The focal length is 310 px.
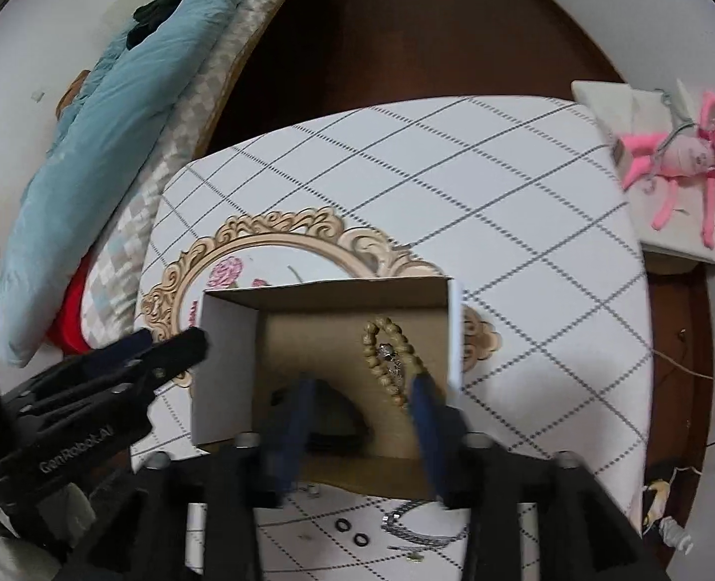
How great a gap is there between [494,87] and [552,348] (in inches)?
37.08

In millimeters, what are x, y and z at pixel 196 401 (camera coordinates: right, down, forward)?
(-119, 81, 195)

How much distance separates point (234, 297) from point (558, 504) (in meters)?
0.230

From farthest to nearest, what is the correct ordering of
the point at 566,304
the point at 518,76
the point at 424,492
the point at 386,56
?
1. the point at 386,56
2. the point at 518,76
3. the point at 566,304
4. the point at 424,492

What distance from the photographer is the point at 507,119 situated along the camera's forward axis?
0.790 ft

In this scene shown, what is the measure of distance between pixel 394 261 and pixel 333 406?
12.3 cm

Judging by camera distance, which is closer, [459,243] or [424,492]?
[424,492]

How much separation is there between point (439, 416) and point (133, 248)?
0.502 m

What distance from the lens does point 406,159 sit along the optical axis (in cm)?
26.5

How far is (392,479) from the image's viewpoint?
0.533 feet

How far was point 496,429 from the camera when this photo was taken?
190 millimetres

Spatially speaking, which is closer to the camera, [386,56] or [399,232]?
[399,232]

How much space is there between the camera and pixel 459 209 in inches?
9.36

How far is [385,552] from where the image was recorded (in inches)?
7.40

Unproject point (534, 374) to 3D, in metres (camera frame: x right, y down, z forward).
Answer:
(0.127, 0.060, 0.190)

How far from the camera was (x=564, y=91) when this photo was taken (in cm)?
67.8

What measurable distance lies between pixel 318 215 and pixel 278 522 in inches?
11.62

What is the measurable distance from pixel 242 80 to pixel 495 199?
1.512 meters

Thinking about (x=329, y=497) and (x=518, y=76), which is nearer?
(x=329, y=497)

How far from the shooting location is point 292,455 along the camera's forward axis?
0.275ft

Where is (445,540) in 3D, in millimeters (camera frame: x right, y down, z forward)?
(69, 196, 177)

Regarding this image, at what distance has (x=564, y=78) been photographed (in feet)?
2.245

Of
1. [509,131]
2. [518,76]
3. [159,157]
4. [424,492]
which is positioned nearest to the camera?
[424,492]
